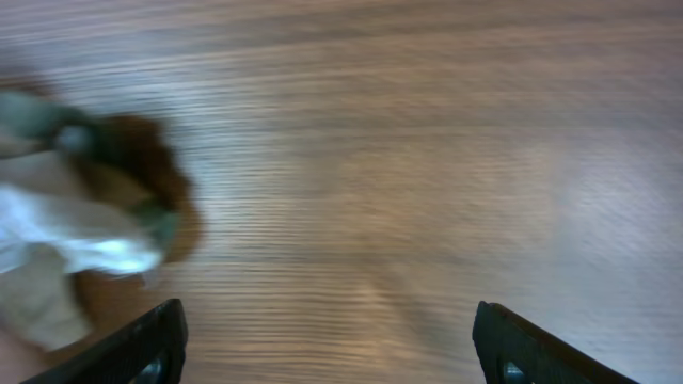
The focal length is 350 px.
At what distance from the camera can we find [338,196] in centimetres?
15.8

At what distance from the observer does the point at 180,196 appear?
0.555ft

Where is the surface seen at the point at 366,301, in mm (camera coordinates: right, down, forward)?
(13, 51, 159)

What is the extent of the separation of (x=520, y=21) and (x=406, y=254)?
10.9 centimetres

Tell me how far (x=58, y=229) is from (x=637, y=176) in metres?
0.229

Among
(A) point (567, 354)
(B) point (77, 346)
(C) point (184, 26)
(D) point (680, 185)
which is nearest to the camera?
(A) point (567, 354)

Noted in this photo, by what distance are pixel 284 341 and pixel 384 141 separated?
106 millimetres

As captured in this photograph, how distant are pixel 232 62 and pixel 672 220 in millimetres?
199

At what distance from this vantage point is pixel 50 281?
0.602 feet

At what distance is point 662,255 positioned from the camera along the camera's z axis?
0.140 meters

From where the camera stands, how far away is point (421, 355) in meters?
0.157

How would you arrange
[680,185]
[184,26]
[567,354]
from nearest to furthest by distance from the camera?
[567,354] < [680,185] < [184,26]

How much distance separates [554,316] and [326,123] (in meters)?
0.130

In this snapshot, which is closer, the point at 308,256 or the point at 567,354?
the point at 567,354

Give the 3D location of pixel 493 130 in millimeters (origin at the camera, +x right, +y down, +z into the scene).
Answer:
(66, -25, 146)

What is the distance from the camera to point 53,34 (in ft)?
0.568

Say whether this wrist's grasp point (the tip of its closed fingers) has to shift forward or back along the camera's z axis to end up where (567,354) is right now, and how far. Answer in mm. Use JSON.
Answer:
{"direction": "back", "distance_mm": 31}

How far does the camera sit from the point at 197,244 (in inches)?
6.68

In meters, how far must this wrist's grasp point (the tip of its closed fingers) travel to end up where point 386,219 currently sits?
0.068

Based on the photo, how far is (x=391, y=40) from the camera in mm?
150

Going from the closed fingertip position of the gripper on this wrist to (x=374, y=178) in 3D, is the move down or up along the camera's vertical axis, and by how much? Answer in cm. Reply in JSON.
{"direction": "up", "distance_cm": 4.0}

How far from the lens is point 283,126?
159mm

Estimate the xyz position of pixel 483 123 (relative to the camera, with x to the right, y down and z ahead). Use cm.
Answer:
(6.2, -2.9, 14.6)

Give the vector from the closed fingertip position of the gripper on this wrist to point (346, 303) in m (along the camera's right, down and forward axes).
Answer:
(0.004, 0.018, 0.066)

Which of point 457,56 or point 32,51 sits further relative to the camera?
point 32,51

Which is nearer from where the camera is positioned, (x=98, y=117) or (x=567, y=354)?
(x=567, y=354)

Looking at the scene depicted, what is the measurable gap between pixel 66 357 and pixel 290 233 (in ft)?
0.478
